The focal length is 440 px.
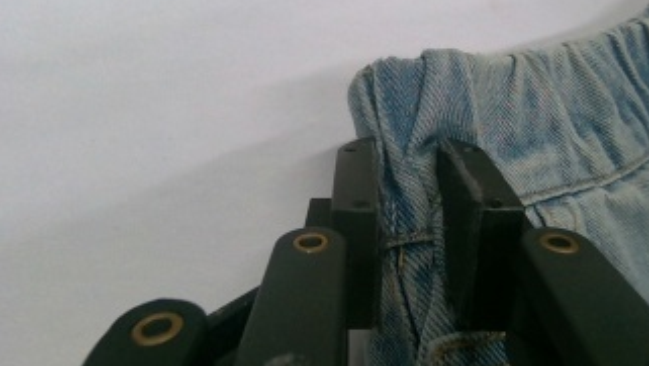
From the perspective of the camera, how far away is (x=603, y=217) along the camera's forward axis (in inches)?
4.62

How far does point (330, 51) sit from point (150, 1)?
0.063 metres

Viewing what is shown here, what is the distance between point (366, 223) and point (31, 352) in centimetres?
8.2

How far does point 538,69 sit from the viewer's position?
0.150 meters

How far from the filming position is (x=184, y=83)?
139 mm

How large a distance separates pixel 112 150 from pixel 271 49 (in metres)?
0.060

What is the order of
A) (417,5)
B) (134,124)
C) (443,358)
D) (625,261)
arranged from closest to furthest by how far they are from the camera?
1. (443,358)
2. (625,261)
3. (134,124)
4. (417,5)

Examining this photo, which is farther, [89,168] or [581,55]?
[581,55]

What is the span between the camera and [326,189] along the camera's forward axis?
0.133 metres

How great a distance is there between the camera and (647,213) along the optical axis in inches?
4.77

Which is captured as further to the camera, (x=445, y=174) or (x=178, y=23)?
(x=178, y=23)

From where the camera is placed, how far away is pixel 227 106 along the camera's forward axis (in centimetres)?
13.9

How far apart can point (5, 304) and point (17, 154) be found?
0.128 feet

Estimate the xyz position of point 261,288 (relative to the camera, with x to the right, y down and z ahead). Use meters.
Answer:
(-0.009, 0.015, 0.063)

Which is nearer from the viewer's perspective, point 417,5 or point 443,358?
point 443,358

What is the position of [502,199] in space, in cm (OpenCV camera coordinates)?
(3.3, 0.3, 8.0)

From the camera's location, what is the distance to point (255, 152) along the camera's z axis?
0.134 m

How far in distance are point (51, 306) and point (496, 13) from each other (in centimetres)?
18.8

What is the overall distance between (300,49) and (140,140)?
0.061 metres

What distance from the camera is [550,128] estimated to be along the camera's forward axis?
0.441 ft

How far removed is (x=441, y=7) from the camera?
0.177m

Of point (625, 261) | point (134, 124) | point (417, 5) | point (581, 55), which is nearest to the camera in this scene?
point (625, 261)

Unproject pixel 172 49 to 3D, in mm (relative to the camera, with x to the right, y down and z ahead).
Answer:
(-48, -43, 143)
